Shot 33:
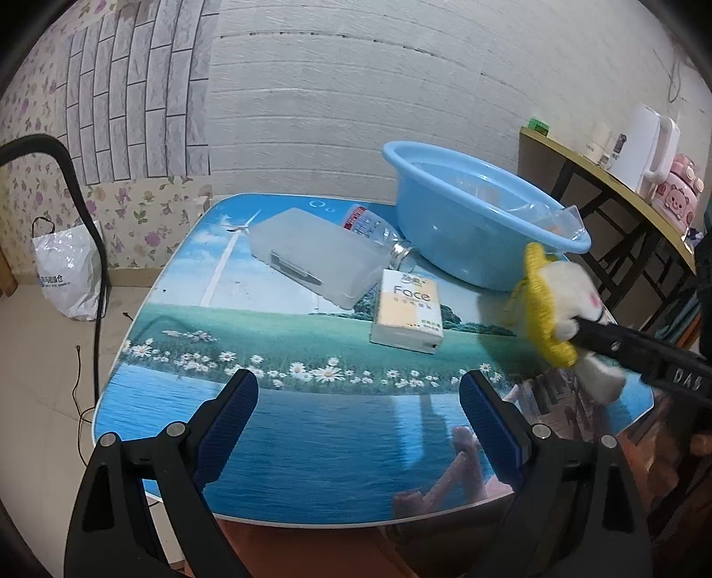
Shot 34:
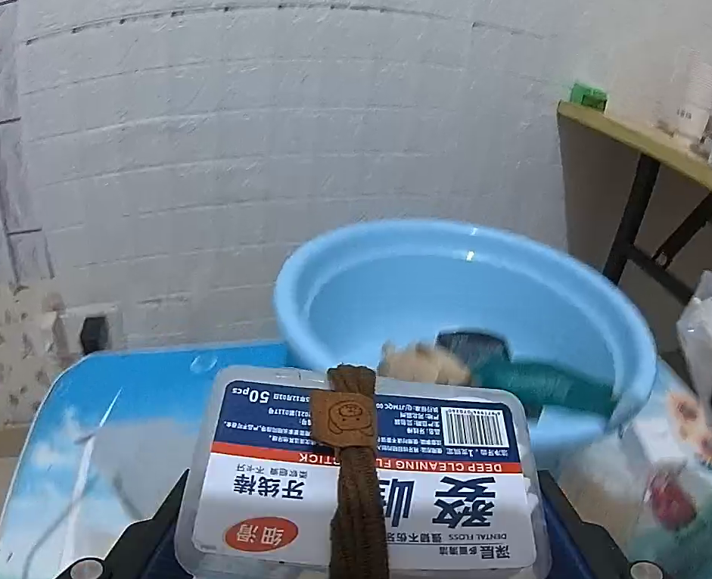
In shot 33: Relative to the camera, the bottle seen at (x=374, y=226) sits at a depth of 0.244 m.
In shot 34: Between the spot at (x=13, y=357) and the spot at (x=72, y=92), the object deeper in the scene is the spot at (x=13, y=357).
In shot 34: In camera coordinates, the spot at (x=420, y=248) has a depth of 0.398 m.
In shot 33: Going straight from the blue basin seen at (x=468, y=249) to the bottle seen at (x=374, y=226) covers 0.086 m.
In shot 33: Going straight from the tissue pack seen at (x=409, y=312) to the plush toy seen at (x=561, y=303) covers 0.103 m.
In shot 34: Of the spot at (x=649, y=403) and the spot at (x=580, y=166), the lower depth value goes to the spot at (x=649, y=403).
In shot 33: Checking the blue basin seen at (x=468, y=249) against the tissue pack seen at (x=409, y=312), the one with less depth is the tissue pack.
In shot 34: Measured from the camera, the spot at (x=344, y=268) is 0.362 m away.
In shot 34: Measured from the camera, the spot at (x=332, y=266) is 0.353 m away.
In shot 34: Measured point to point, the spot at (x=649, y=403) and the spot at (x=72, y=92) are 0.807 m apart.
